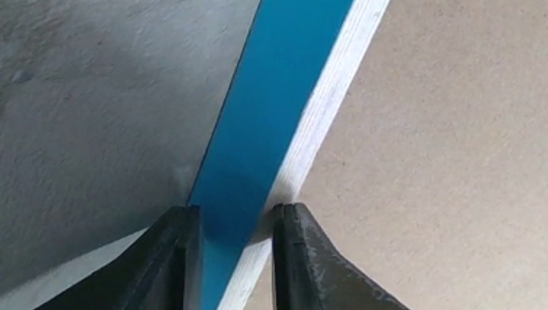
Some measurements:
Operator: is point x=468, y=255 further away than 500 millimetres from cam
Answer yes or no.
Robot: No
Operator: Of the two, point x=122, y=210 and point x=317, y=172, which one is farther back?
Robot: point x=317, y=172
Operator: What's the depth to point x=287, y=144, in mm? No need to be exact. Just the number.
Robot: 133
